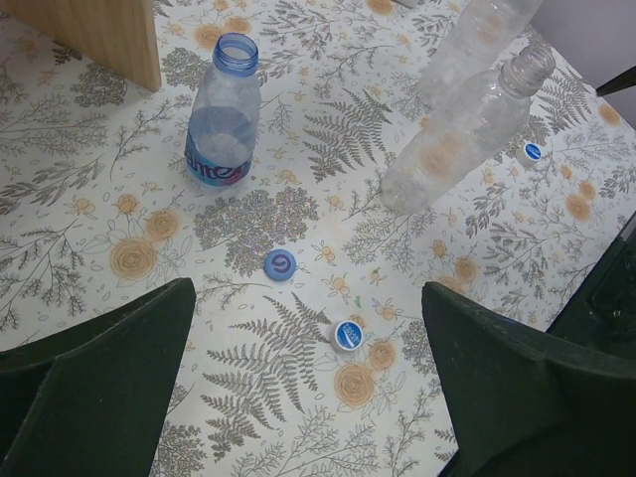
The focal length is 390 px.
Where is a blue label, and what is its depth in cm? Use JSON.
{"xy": [209, 173], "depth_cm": 35.2}
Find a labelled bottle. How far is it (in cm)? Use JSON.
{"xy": [226, 108], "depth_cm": 29.5}
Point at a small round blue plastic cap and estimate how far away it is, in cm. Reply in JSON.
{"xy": [279, 262], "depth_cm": 38.3}
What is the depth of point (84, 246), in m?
0.349
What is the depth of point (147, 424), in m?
0.110
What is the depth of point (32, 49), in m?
0.402
